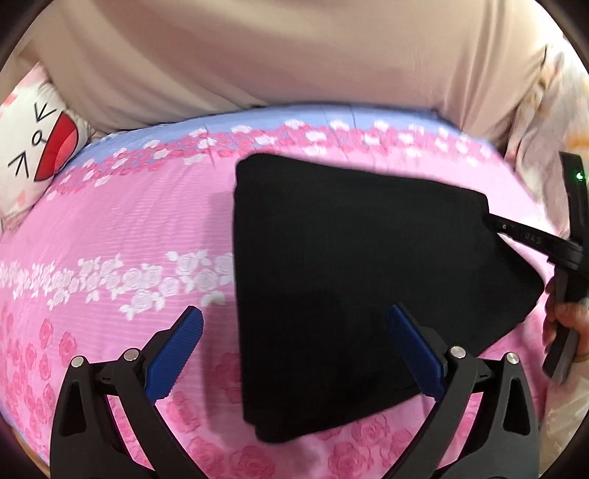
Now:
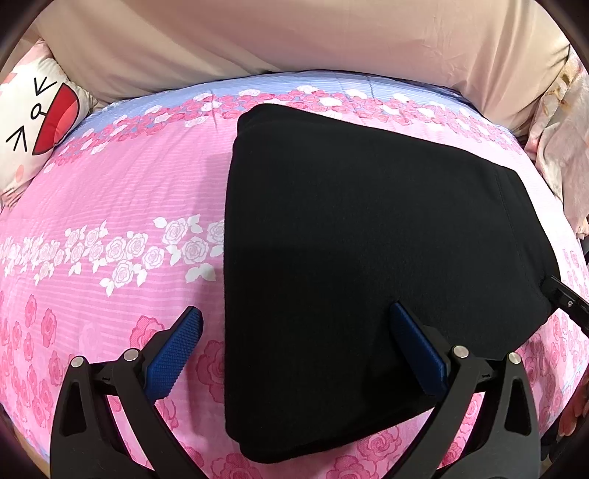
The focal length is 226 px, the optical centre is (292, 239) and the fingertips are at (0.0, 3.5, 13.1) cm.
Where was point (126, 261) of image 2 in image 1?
[143, 289]
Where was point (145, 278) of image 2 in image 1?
[164, 304]
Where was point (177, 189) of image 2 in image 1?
[185, 225]
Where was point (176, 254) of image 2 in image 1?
[190, 283]
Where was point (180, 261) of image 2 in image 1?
[194, 289]
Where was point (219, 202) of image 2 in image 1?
[223, 238]
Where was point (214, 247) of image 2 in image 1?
[222, 277]
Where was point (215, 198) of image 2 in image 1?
[220, 233]
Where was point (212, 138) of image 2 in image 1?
[211, 177]
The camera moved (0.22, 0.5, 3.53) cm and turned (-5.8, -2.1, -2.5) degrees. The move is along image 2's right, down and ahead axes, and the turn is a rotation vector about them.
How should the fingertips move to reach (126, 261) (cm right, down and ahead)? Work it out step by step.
Same point in image 1: (143, 289)
Lens distortion: too large to triangulate
Depth ≈ 14.6 cm
Right of the camera ≈ -13.5 cm
Down from the camera ≈ 1.7 cm
Offset = (right, down, depth) - fingertips = (-13.5, 1.7, 14.6) - (0.0, 3.5, 13.1) = (-13.5, -1.8, 1.5) cm
Between the fingers? no
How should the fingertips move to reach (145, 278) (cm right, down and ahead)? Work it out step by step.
Same point in image 1: (164, 304)
Lens distortion: too large to triangulate
Depth ≈ 13.9 cm
Right of the camera ≈ -10.8 cm
Down from the camera ≈ 2.8 cm
Offset = (right, down, depth) - fingertips = (-10.8, 2.8, 13.9) - (0.0, 3.5, 13.1) = (-10.8, -0.7, 0.8) cm
Between the fingers? no
